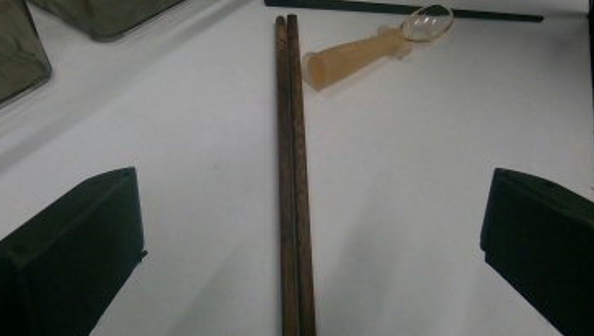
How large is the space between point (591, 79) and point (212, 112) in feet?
0.886

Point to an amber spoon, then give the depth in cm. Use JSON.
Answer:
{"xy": [375, 40], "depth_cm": 21.9}

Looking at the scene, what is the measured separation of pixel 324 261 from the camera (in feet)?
0.453

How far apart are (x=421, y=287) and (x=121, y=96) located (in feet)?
0.523

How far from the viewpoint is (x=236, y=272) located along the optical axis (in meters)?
0.129

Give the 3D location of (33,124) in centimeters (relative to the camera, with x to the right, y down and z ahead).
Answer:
(-11.7, -1.9, 15.1)

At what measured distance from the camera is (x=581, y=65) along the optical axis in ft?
0.890

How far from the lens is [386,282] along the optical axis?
138mm

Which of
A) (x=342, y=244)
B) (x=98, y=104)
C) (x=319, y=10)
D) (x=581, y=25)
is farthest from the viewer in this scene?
(x=581, y=25)

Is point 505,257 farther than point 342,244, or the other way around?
point 342,244

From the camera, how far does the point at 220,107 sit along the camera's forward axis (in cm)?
17.8

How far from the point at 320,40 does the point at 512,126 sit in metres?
0.126

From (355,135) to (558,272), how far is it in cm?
12.2

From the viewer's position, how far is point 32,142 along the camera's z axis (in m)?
0.145

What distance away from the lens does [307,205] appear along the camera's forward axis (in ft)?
0.494

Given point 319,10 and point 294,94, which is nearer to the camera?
point 294,94

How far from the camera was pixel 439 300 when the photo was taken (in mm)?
138

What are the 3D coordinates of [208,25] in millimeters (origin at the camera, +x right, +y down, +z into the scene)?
(-56, -91, 220)
